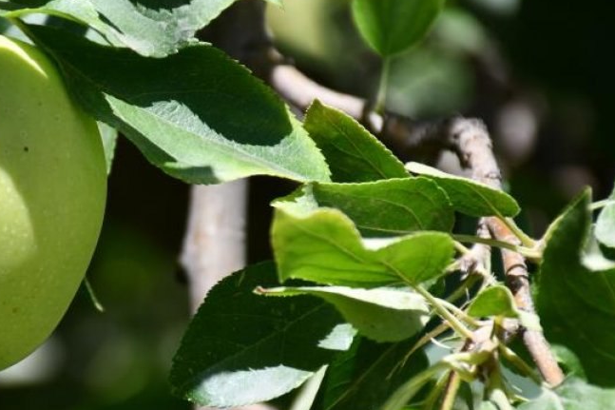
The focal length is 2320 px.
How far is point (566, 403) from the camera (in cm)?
49.7
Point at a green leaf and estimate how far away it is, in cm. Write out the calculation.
Pixel: (185, 109)
Opposite edges: (26, 29), (327, 169)
Size in pixels = sqrt((327 - 26)**2 + (169 - 29)**2) = 332 px
Physical size ~ 7.5 cm
Depth = focal length * physical size / size in pixels = 2320 * 7.5 / 332 = 52.4 cm
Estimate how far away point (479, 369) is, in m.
0.517
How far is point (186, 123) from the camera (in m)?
0.527
